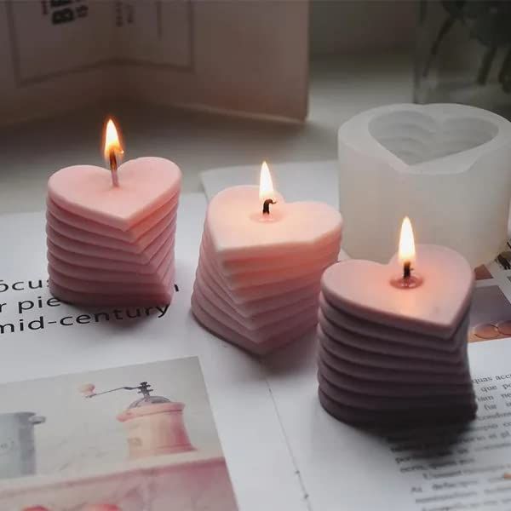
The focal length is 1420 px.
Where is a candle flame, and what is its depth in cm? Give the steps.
Location: (406, 243)
Opposite edges: (406, 216), (406, 261)
Size in pixels = 261 - 216 = 45 px
Real size ~ 1.7 cm
Depth = focal length * real size / size in pixels = 1420 * 1.7 / 45 = 53.6 cm
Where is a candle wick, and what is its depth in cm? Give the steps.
Location: (113, 168)
Opposite edges: (111, 149), (116, 186)
Size in pixels = sqrt((116 - 111)**2 + (186 - 149)**2) = 37 px
Real size ~ 1.6 cm
Depth = focal length * real size / size in pixels = 1420 * 1.6 / 37 = 61.4 cm
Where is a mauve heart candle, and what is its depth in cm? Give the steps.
Location: (396, 336)
Opposite edges: (377, 425), (408, 221)
Size in pixels = sqrt((408 - 377)**2 + (425 - 221)**2) = 206 px
Real size ~ 7.7 cm
Depth = focal length * real size / size in pixels = 1420 * 7.7 / 206 = 53.1 cm
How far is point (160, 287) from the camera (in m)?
0.608
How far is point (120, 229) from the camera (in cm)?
58.2
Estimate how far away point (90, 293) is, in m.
0.610
